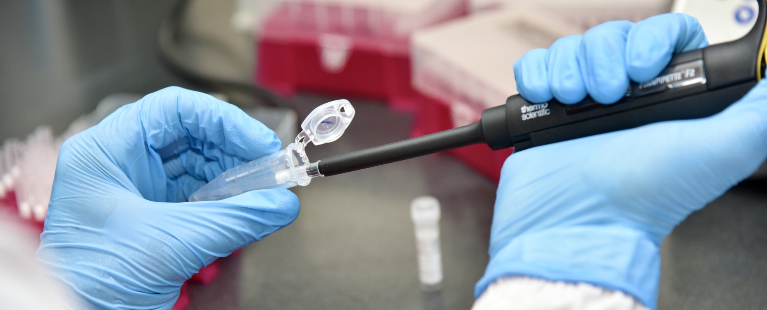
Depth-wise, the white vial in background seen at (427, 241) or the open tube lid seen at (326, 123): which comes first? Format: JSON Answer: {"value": "open tube lid"}
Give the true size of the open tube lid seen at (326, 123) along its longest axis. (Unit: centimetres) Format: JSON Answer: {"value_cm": 2.1}
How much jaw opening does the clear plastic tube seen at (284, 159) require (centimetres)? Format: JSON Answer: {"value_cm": 1.3}
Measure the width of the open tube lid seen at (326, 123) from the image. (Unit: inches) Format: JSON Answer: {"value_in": 0.5}
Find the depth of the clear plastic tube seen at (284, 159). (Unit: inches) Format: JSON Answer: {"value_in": 11.7}
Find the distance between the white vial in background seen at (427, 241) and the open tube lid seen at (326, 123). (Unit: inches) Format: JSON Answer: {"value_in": 3.8}
